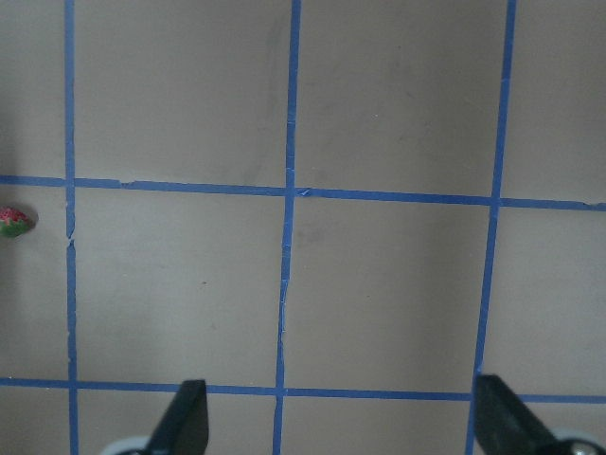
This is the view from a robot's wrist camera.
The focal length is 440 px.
What distance is the spot at pixel (86, 72) from the camera at? Answer: 473 millimetres
Report the depth value at the spot at pixel (72, 111). Answer: 477 millimetres
What's the range from the camera to the spot at pixel (127, 241)? Answer: 496 millimetres
Say the depth of the spot at pixel (156, 258). Answer: 499 millimetres
For this image, determine the depth of the spot at pixel (29, 173). Answer: 483 millimetres
What is the depth value of the spot at pixel (585, 433)? Answer: 543 millimetres
How far away does the spot at pixel (125, 165) sit from the point where this was shot? Answer: 486 millimetres
